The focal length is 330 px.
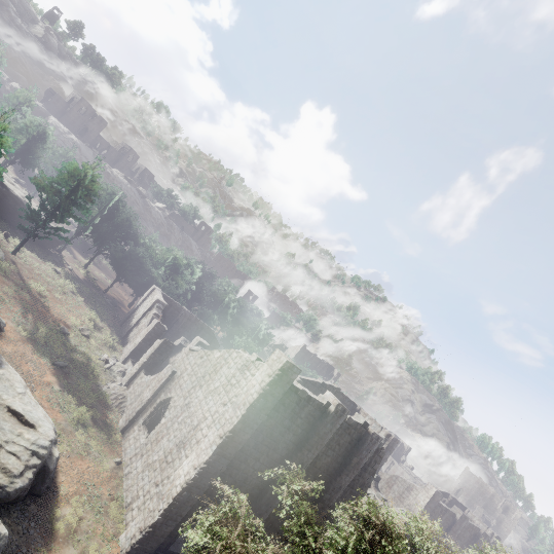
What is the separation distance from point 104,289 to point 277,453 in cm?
4141

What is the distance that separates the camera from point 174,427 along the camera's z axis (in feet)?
67.5

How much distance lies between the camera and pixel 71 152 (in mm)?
57350

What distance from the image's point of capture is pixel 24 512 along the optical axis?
1379 cm

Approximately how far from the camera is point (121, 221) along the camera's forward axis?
47.6m

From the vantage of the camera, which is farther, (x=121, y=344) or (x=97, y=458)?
(x=121, y=344)

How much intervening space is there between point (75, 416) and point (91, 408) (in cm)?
218

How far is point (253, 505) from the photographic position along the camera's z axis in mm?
18899

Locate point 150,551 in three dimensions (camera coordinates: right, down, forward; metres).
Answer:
(-6.46, 13.95, 16.42)

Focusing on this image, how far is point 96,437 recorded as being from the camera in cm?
2147

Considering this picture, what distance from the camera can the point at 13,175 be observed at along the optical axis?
57142 millimetres

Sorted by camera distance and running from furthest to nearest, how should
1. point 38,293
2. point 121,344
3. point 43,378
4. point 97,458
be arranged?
point 121,344
point 38,293
point 43,378
point 97,458

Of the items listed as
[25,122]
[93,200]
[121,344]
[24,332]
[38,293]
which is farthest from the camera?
[25,122]

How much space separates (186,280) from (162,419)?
34472 millimetres

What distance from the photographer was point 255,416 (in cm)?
1707

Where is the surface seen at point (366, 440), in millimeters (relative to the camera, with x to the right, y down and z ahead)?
(5745, 10634, 21385)

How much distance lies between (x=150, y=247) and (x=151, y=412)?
3368cm

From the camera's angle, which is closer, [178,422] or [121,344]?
[178,422]

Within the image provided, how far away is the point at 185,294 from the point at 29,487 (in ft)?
139

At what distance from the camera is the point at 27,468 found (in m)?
13.5

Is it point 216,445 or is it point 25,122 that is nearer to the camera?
point 216,445

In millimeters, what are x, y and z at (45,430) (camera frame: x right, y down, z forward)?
(-11019, 7292, 15302)

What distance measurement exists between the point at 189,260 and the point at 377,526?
4927 centimetres
